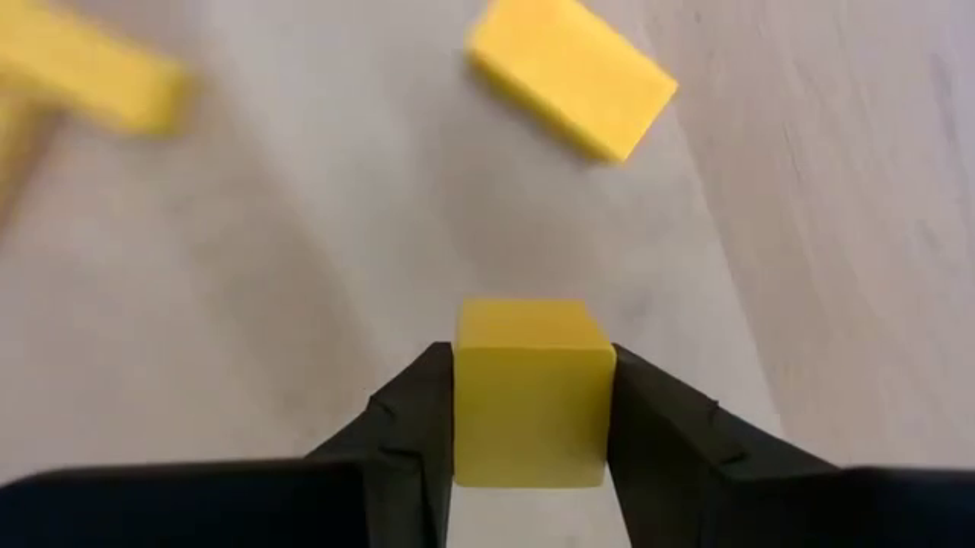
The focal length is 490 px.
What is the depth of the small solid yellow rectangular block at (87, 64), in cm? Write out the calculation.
True size ≈ 2.6 cm
Endpoints: (67, 106), (103, 31)
Size in the image = √((103 - 67)² + (106 - 31)²) = 83 px
Distance = focal length × true size / size in the image = 490 × 2.6 / 83 = 15.3 cm
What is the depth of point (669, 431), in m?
0.070
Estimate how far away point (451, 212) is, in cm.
18.0
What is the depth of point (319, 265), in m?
0.182
